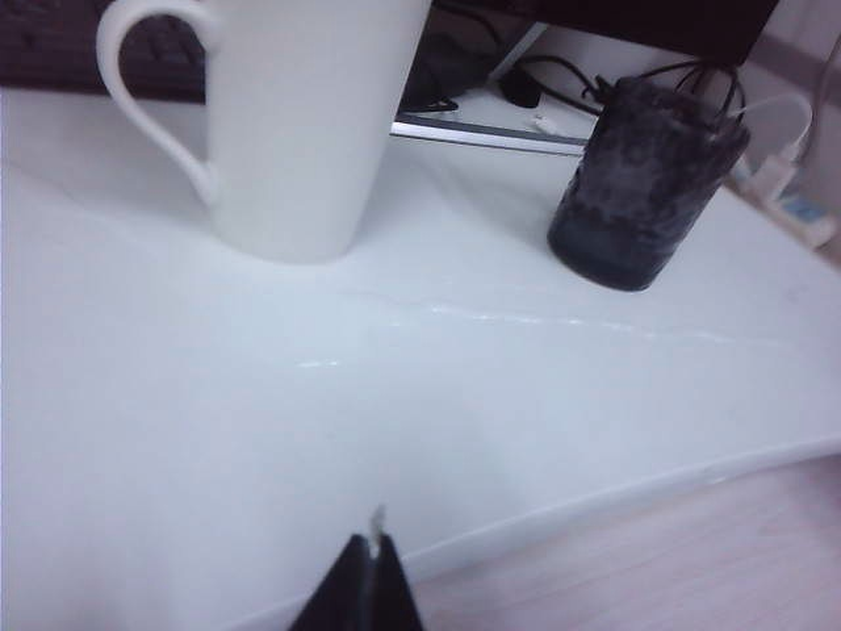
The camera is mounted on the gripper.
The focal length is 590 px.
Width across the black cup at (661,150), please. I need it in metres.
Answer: Roughly 0.069 m
